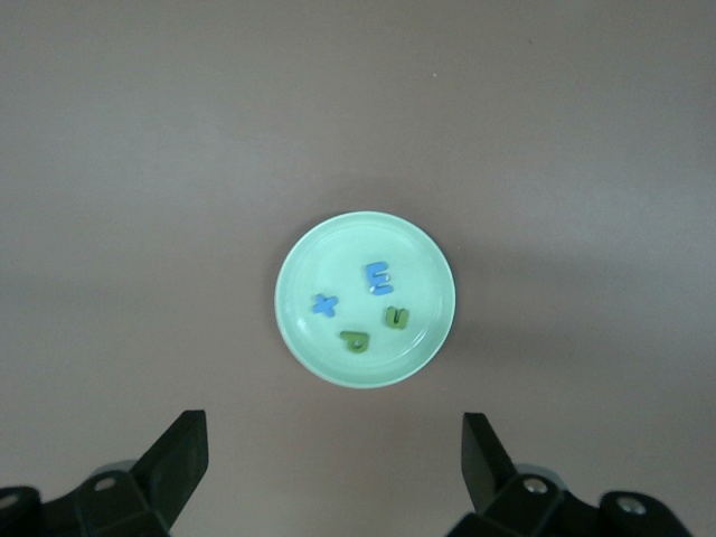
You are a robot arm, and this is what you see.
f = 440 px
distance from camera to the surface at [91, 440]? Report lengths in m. 0.528
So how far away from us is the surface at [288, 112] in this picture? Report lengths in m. 0.479
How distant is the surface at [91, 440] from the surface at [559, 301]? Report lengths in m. 0.595
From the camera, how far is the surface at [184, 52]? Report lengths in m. 0.468
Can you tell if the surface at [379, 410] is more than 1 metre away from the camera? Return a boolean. False
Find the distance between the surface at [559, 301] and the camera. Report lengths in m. 0.517
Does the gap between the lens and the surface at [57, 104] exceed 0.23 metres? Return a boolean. True
